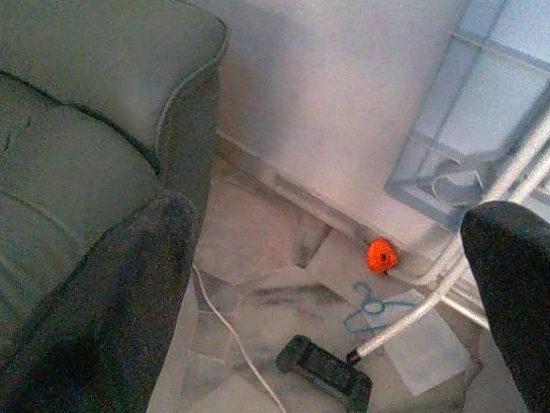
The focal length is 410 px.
[INFO] farther of point (x=169, y=186) and point (x=427, y=186): point (x=427, y=186)
[INFO] viewer distance to point (x=393, y=201) (m): 1.045
[INFO] point (x=366, y=274) distance to camera (m): 1.110
